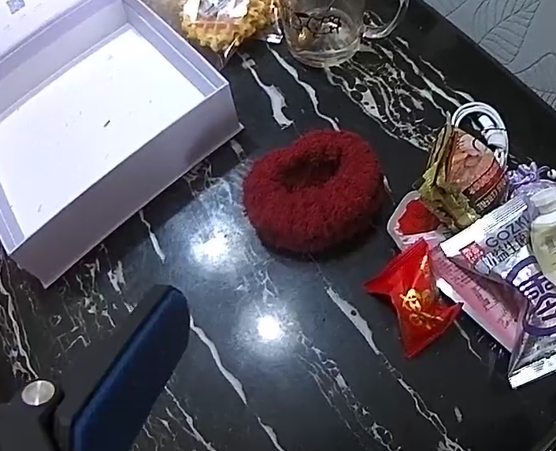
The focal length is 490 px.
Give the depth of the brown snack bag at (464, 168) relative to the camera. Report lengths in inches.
I'd say 12.4in.
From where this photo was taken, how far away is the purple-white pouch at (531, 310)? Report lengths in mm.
267mm from the camera.
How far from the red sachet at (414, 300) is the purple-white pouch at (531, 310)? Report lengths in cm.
Around 7.5cm, point to point.
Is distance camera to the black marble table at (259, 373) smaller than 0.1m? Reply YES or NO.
NO.
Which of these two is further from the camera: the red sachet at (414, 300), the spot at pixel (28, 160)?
The spot at pixel (28, 160) is further away.
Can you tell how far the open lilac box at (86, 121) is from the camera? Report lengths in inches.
The camera is 17.4in from the open lilac box at (86, 121).
